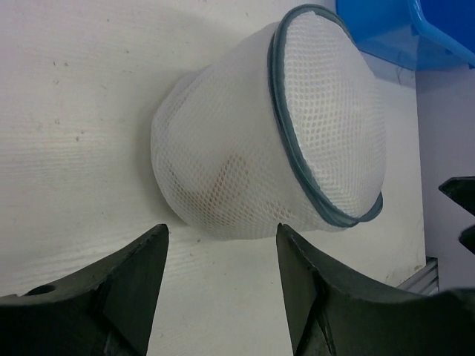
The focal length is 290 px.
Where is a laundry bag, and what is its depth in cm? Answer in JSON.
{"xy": [268, 136], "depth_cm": 16.8}
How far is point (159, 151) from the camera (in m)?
0.226
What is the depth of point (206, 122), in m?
0.197
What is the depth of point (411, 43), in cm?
45.8
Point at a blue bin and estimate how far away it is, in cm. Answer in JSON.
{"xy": [419, 35], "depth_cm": 40.6}
